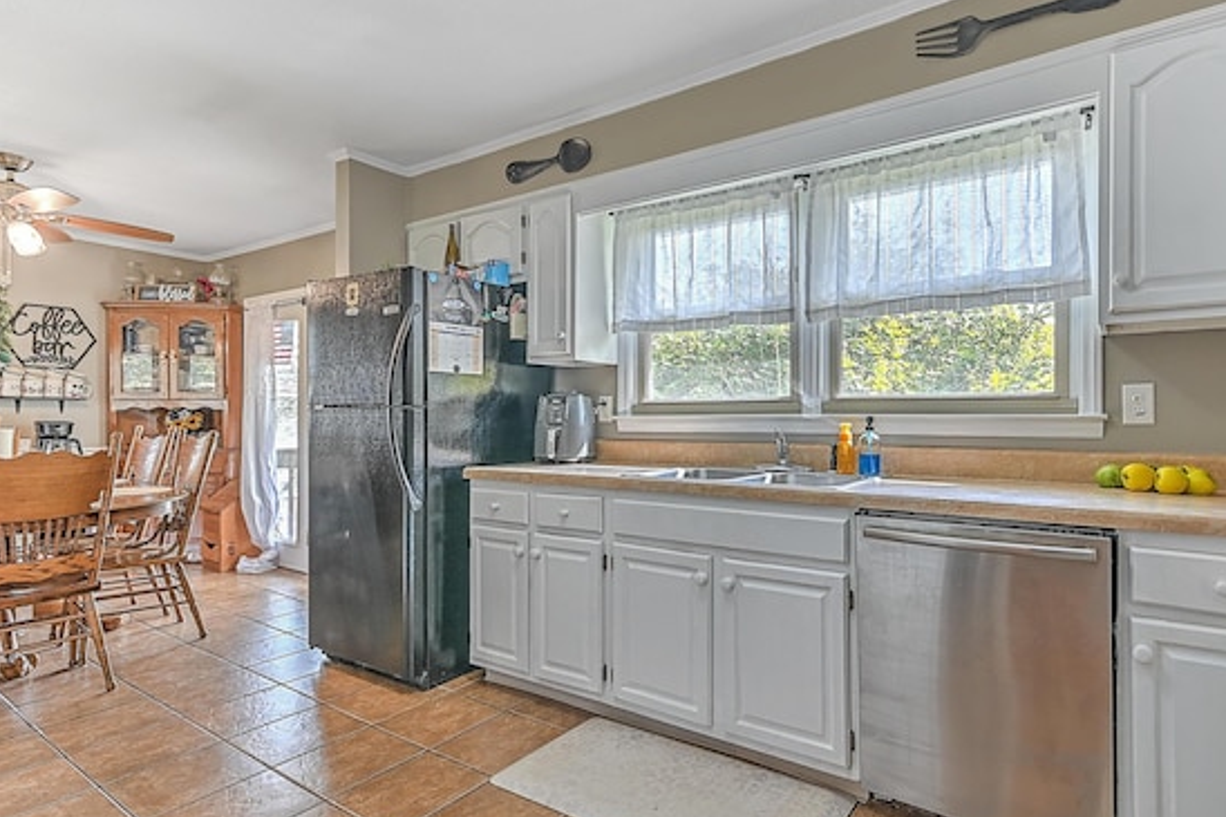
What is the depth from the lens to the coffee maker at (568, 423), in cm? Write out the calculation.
Edge pixels: (565, 393), (565, 462)
Real size across the view ~ 30.7 cm
Size in the image = 462 - 393 = 69 px
Focal length ~ 710 px
Depth = focal length * real size / size in the image = 710 * 30.7 / 69 = 315.9 cm
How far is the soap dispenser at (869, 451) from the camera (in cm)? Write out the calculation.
Edge pixels: (869, 415), (869, 478)
Real size across the view ~ 21.7 cm
Size in the image = 478 - 415 = 63 px
Depth = focal length * real size / size in the image = 710 * 21.7 / 63 = 244.6 cm
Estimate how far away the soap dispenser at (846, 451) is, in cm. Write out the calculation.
Edge pixels: (845, 421), (846, 475)
Real size across the view ~ 19.0 cm
Size in the image = sqrt((846 - 845)**2 + (475 - 421)**2) = 54 px
Depth = focal length * real size / size in the image = 710 * 19.0 / 54 = 249.8 cm
